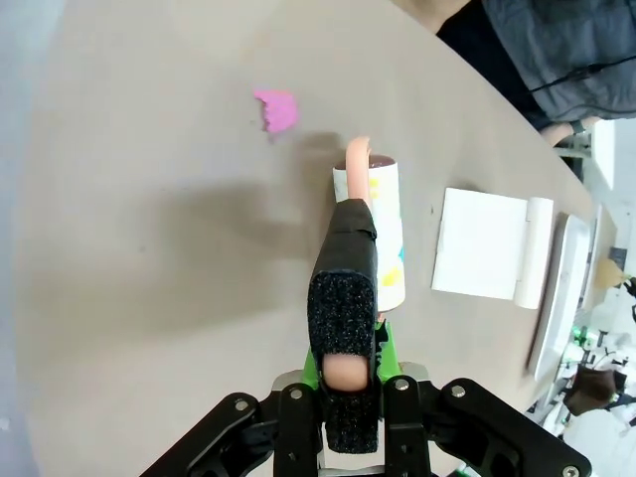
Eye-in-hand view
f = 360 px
**i need the depth for the point at (149, 47)
Round it.**
0.15 m

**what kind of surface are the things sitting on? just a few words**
a plain beige tabletop

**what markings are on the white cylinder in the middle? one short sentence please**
it has yellow and blue patches on a white background.

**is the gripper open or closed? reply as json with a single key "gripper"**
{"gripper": "closed"}

